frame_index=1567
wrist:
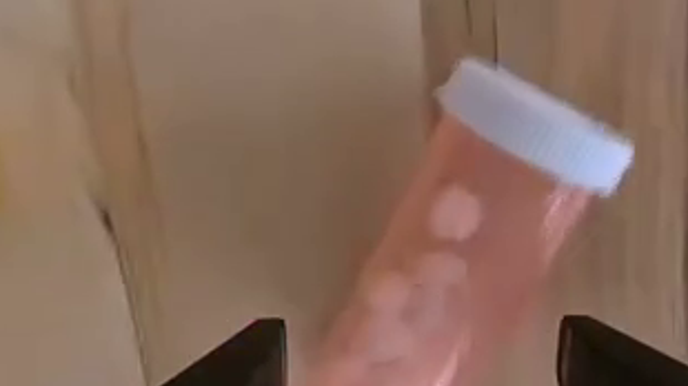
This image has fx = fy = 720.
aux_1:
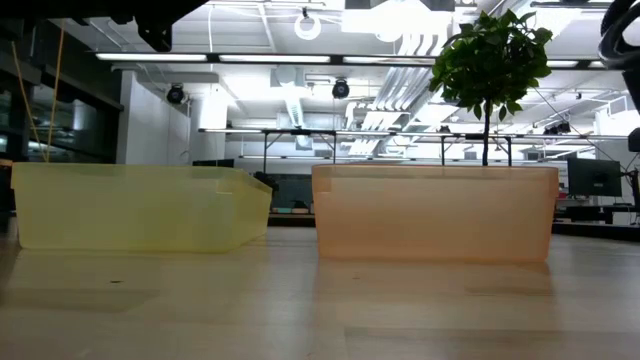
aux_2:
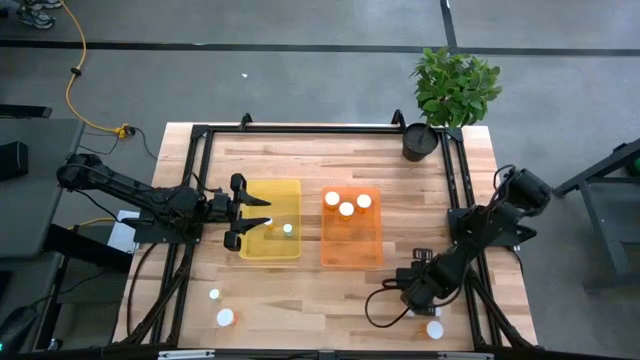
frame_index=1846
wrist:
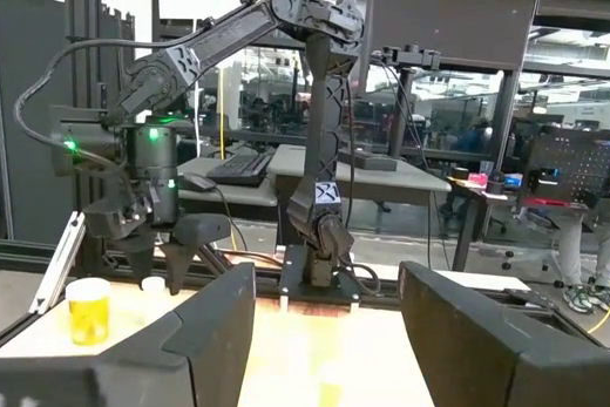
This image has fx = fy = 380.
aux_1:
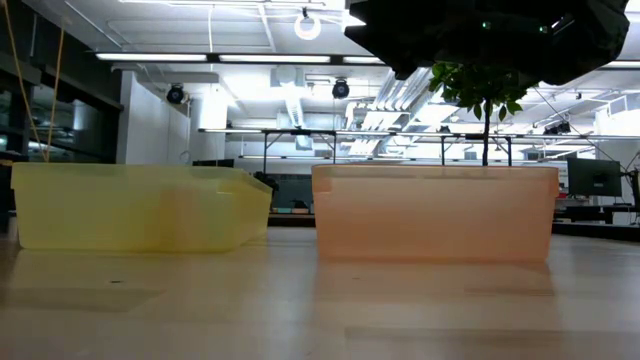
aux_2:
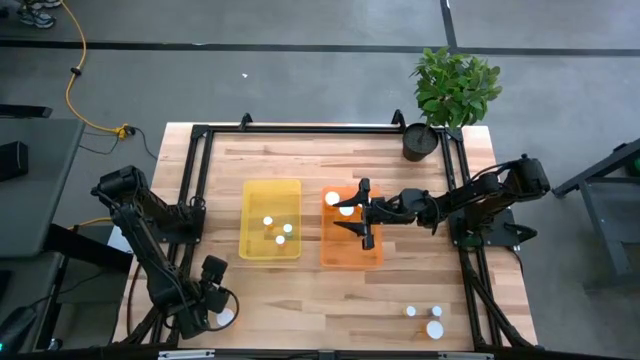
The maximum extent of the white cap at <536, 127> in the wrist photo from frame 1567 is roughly 2.9 cm.
